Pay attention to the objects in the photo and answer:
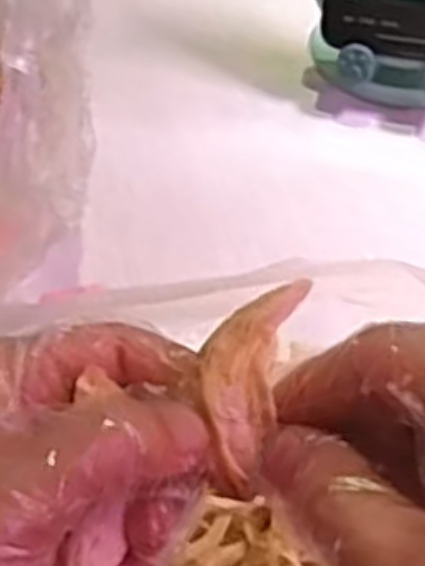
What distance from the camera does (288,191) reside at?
0.46 m

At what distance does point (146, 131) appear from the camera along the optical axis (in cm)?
49.3

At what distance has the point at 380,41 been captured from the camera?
1.557 ft

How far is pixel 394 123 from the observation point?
19.49 inches

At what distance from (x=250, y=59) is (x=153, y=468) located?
0.33 metres

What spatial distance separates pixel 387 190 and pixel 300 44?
0.12 m

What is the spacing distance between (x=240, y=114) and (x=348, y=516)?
30.3 cm

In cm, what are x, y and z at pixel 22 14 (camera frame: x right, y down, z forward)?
(-6.1, -8.6, 31.9)

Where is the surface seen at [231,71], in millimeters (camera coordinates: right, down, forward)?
(10, -111, 526)

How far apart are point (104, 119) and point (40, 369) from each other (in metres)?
0.24

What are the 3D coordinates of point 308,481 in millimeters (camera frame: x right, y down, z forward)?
(22, 45, 243)

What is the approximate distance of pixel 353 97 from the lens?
50.5 cm

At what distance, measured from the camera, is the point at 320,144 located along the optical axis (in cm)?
48.6

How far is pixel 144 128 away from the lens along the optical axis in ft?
1.62

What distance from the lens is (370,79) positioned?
0.48 meters

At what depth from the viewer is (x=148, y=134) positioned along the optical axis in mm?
492

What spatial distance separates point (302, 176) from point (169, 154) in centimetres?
6.4

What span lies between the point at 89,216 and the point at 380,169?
0.14 meters
